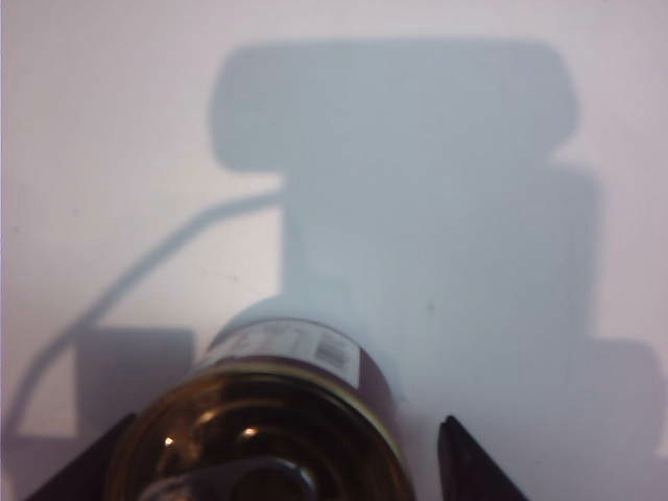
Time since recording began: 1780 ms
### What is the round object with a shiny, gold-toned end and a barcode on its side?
A can.

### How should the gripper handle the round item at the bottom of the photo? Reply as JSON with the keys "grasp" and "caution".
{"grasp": "close the fingers on opposite sides of its curved wall", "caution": "grip firmly enough that the smooth surface doesn't slip, but not so hard that it dents"}

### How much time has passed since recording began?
1780 ms have passed since recording began.

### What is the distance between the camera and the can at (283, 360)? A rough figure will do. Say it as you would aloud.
eight centimetres

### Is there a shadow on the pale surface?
Yes, there is.

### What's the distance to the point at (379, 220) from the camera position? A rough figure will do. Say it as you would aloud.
eleven centimetres

